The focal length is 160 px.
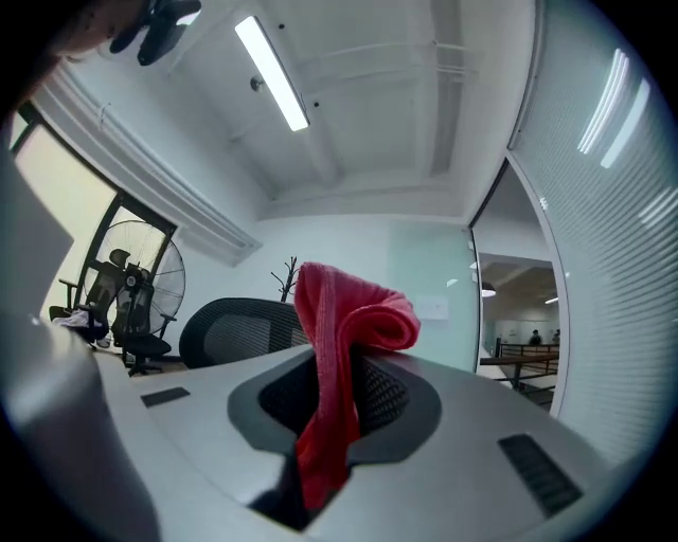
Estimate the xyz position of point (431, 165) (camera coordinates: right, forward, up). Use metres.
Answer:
(1.333, 1.894, 1.473)

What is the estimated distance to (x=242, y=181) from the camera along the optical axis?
2.20 meters

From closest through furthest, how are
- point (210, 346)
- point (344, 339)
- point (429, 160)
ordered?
point (344, 339) < point (210, 346) < point (429, 160)

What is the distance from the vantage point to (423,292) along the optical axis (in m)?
1.41

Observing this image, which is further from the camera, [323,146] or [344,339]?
[323,146]

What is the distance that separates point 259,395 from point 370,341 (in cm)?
7.0

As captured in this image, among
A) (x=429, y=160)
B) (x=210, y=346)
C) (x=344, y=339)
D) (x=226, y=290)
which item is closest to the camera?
(x=344, y=339)

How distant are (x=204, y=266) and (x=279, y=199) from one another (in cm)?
170.8

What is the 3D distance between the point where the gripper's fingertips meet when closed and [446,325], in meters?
1.56

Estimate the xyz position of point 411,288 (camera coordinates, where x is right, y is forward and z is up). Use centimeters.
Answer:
(69.4, 145.8, -20.6)

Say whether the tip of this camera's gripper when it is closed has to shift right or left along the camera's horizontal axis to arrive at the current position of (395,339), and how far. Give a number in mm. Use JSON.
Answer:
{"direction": "right", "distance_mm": 43}

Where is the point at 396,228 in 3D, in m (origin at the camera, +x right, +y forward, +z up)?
(0.654, 1.744, 0.449)

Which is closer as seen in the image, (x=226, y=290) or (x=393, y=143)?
(x=393, y=143)

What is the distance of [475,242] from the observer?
54.07 inches

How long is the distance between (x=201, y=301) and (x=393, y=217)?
2.89 metres

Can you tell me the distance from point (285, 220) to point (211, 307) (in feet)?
7.79

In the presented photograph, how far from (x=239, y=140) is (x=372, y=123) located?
1.99 m

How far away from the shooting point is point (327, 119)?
163.9 centimetres

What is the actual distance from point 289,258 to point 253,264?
0.65 metres

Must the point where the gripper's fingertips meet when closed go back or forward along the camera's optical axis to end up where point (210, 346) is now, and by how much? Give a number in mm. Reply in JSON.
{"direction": "forward", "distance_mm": 93}

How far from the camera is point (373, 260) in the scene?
1.68m

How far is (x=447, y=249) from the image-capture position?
146.9cm

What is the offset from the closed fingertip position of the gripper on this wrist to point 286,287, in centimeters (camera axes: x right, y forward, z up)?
(-56.8, 156.6, -16.6)

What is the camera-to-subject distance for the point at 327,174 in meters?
2.26

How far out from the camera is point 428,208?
1781mm

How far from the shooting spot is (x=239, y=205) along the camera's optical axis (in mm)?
2250

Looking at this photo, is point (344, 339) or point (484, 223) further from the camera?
point (484, 223)
